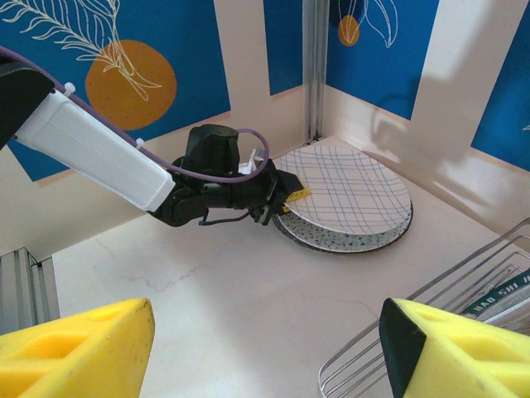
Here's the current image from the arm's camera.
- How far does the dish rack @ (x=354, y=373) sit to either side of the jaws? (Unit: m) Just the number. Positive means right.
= +0.114
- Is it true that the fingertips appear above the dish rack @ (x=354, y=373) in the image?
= yes
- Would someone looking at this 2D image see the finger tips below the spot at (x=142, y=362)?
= no
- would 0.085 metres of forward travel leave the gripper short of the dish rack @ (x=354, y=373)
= yes
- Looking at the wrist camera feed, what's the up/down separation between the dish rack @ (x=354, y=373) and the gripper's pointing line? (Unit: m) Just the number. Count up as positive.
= -0.317
